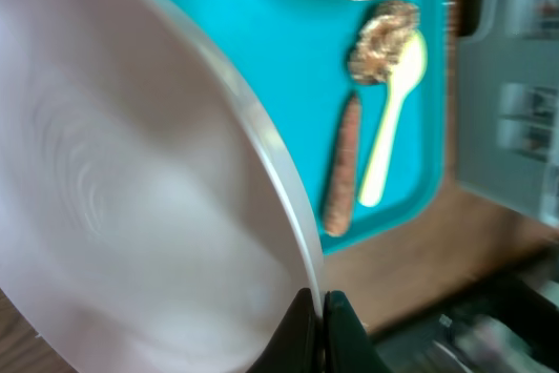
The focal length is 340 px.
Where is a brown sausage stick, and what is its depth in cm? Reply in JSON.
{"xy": [337, 214], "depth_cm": 29.3}
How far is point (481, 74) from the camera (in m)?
0.297
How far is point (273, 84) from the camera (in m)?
0.252
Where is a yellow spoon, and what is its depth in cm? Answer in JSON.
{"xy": [408, 71], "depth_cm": 28.4}
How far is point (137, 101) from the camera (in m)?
0.107
